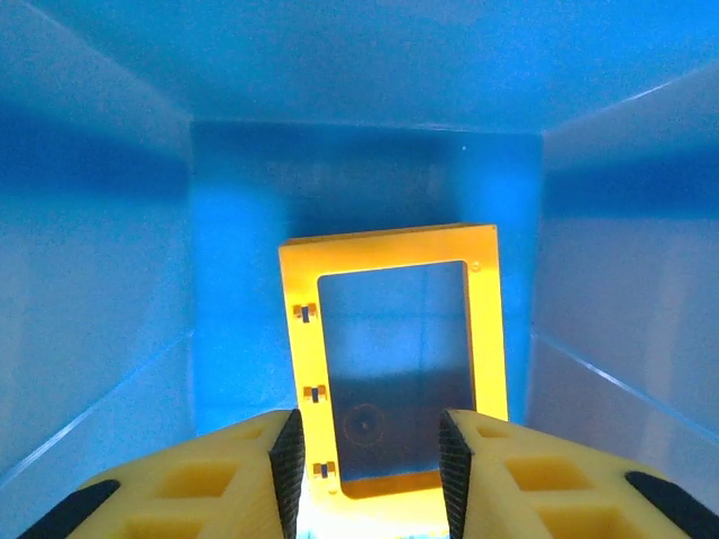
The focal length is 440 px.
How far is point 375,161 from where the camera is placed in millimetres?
151

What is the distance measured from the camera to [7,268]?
0.07 metres

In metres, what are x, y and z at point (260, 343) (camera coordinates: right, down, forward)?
(-0.037, 0.026, 0.156)

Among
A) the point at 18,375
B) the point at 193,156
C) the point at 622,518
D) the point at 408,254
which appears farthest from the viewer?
the point at 193,156

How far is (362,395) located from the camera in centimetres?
16.0

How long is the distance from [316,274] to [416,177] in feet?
0.18

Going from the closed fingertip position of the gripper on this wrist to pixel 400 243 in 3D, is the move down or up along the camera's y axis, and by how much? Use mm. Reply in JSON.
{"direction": "up", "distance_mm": 42}

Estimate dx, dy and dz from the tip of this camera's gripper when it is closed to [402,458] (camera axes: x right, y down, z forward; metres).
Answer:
(0.013, 0.037, 0.071)

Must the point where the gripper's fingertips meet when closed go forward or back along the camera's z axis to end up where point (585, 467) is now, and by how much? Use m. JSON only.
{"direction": "back", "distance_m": 0.029}

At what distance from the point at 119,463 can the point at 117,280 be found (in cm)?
4.7

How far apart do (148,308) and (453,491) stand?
0.301 ft

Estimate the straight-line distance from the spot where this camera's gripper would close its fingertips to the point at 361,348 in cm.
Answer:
6.5

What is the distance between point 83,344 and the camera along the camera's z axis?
93mm

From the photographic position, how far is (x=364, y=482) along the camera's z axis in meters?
0.14

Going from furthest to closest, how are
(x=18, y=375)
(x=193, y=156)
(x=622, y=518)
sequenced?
(x=193, y=156) → (x=18, y=375) → (x=622, y=518)

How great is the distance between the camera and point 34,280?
0.258ft

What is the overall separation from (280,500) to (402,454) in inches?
3.88

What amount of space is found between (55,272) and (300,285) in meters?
0.06

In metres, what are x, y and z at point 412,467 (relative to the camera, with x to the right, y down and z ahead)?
(0.019, 0.075, 0.166)

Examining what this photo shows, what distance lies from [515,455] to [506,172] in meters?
0.11

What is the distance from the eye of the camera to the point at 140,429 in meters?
0.12

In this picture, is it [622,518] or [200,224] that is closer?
[622,518]

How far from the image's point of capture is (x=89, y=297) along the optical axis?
3.72 inches

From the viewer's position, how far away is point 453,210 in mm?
155

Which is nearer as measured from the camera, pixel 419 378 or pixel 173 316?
pixel 173 316

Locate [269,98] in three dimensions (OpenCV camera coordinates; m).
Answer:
(-0.027, -0.049, 0.124)
